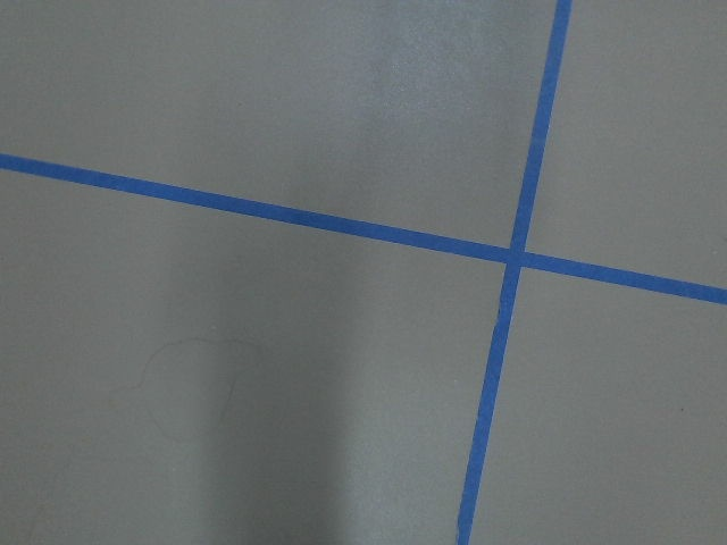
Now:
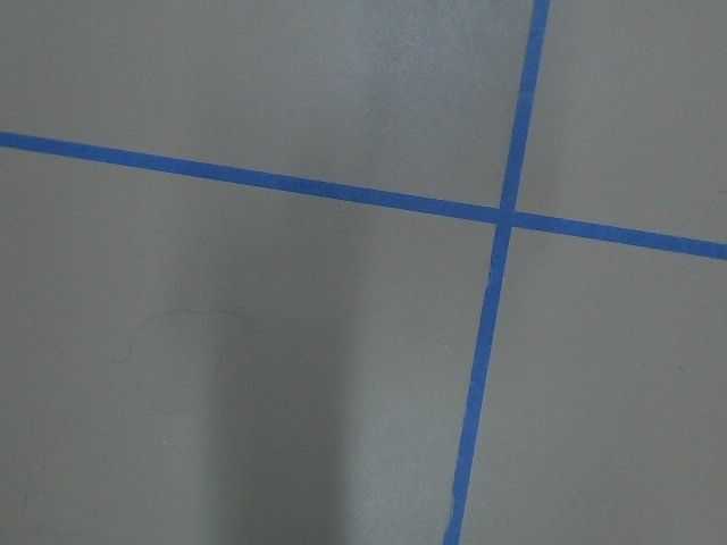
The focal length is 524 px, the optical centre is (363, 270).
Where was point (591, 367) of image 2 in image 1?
[594, 405]
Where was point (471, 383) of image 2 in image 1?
[478, 418]
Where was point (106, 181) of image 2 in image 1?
[124, 210]
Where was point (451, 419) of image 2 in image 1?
[457, 453]
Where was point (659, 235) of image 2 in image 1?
[663, 279]
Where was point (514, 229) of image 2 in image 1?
[523, 269]
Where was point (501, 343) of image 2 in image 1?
[508, 380]
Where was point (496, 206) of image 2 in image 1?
[507, 246]
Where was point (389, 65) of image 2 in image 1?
[405, 106]
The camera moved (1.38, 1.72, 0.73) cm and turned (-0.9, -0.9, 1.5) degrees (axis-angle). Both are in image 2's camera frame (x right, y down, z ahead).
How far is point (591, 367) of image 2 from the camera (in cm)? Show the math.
Same point in image 1: (594, 405)
Lens distortion: small
Corrected for the turn = (594, 405) rotated by (0.9, 0.9, -1.5) degrees = (606, 391)
Shift in y = 391 - 367 = 24 px
Pixels from centre = 391 - 270 = 121 px
Depth = (focal length * move down - pixels from centre * move ahead) / shift = (524 * 1.72 - 121 * 0.73) / 24 = (901.28 - 88.33) / 24 = 812.95 / 24 = 33.9 cm
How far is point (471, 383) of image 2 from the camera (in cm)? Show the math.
Same point in image 1: (478, 418)
Lens distortion: small
Corrected for the turn = (478, 418) rotated by (0.9, 0.9, -1.5) degrees = (490, 407)
Shift in y = 407 - 383 = 24 px
Pixels from centre = 407 - 270 = 137 px
Depth = (focal length * move down - pixels from centre * move ahead) / shift = (524 * 1.72 - 137 * 0.73) / 24 = (901.28 - 100.01) / 24 = 801.27 / 24 = 33.4 cm
